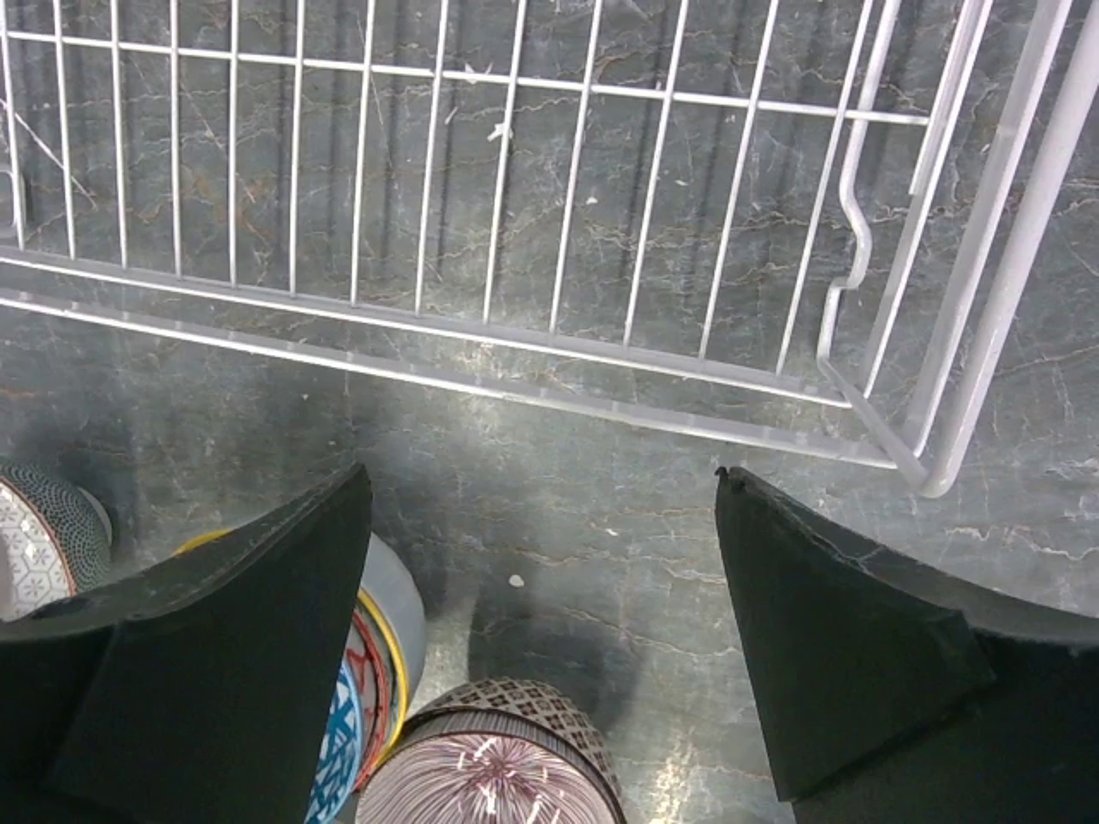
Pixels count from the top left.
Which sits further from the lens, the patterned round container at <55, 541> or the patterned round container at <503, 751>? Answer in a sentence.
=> Of the patterned round container at <503, 751> and the patterned round container at <55, 541>, the more distant from the viewpoint is the patterned round container at <55, 541>.
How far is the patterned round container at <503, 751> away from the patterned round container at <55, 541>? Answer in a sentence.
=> The distance of the patterned round container at <503, 751> from the patterned round container at <55, 541> is about 23.2 cm.
